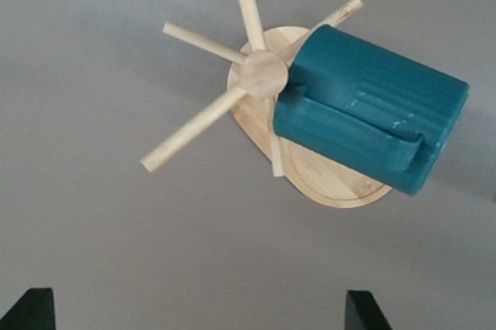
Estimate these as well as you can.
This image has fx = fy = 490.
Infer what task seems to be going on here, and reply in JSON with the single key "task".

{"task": "hanging a mug on a wooden mug rack or taking it off"}

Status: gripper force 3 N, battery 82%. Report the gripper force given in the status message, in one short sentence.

The gripper force is 3 N.

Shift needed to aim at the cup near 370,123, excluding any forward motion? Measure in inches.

3.5 inches to the right, then 2.3 inches up

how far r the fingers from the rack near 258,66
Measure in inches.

approximately 5.0 inches

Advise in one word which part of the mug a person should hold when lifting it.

Handle

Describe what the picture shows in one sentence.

A teal mug hangs on a wooden rack with several pegs and a rounded base, standing on a plain grey surface, with two dark gripper fingertips at the bottom edge.

